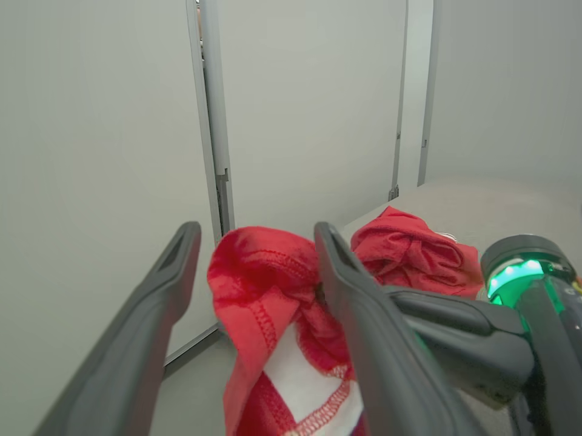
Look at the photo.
### Tell me the distance from the viewpoint to the surface at column 185, row 273.
Approx. 3 in

### Looking at this photo, what's the depth of the surface at column 505, row 73?
Approx. 41 in

### distance camera the surface at column 250, row 26
Approx. 27 in

### Camera distance of the surface at column 218, row 29?
Approx. 25 in

